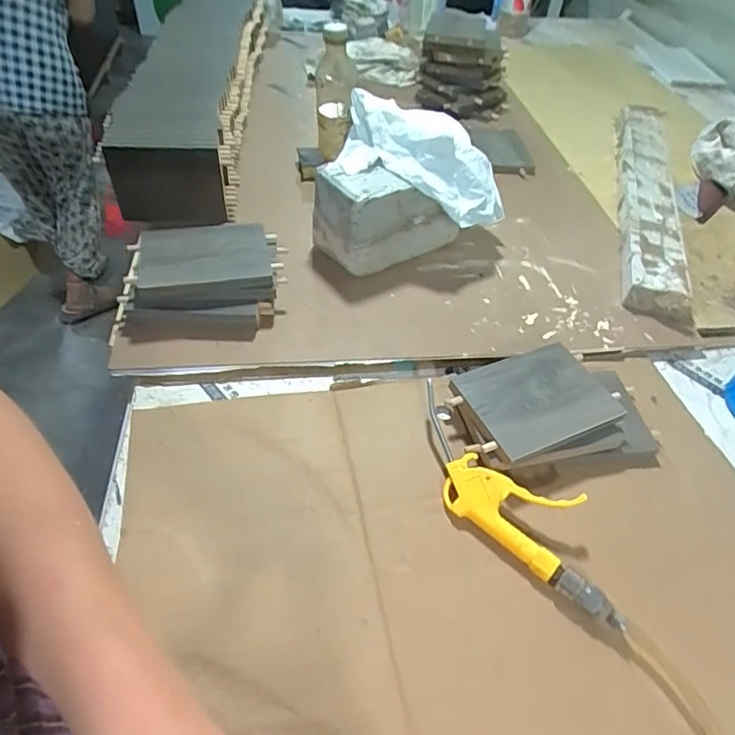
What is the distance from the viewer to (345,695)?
0.42 m

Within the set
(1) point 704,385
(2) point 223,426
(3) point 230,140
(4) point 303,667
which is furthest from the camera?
(3) point 230,140

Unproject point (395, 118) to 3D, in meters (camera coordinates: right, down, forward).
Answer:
(0.039, -0.342, 0.741)

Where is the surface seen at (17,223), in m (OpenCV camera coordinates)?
(-1.317, -0.541, 2.032)

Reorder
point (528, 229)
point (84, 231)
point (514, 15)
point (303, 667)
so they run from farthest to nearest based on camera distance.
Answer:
1. point (84, 231)
2. point (514, 15)
3. point (528, 229)
4. point (303, 667)

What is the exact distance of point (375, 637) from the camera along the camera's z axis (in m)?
0.45

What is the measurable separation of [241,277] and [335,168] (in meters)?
0.19

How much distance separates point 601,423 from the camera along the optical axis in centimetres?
57.0

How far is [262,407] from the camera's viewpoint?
617mm

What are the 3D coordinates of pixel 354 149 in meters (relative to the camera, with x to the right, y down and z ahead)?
(-0.017, -0.294, 0.728)

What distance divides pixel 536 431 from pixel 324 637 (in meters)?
0.28

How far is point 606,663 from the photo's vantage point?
0.45 meters

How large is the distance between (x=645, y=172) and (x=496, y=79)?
40.1cm

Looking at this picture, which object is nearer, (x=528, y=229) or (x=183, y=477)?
(x=183, y=477)

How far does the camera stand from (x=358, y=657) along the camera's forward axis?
44.1cm

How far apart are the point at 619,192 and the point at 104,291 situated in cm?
169.4

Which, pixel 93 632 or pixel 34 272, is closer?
pixel 93 632

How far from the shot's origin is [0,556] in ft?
0.81

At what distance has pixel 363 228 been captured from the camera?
694 millimetres

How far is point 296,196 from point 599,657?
0.82 metres

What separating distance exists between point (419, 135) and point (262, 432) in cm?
41.9

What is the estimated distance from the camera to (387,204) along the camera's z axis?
2.278ft

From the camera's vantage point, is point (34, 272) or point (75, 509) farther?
point (34, 272)
